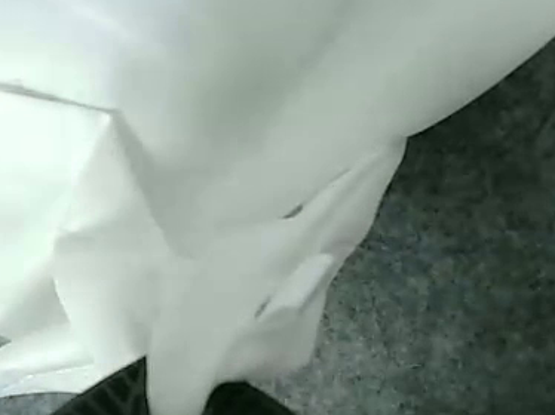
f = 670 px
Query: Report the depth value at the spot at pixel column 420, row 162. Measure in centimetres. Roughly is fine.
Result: 19 centimetres
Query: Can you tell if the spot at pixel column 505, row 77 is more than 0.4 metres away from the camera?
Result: no
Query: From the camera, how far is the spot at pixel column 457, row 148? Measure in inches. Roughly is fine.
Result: 7 inches
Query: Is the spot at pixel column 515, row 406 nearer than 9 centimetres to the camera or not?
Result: no
